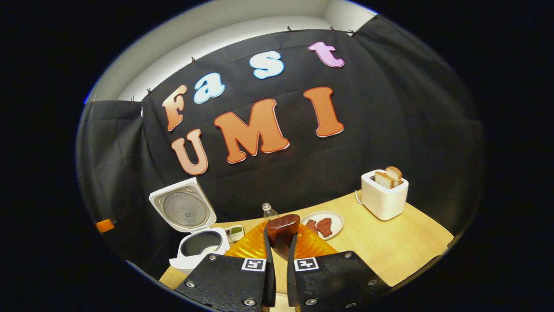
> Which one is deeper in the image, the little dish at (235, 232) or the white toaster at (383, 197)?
the little dish
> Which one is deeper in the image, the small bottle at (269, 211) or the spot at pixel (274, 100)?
the spot at pixel (274, 100)
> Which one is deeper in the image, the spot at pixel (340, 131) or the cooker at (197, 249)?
the spot at pixel (340, 131)
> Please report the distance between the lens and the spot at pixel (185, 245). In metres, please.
0.354 metres
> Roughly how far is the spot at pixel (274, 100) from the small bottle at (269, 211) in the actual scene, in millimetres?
615 millimetres
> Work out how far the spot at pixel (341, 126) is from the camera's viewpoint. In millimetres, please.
710 millimetres
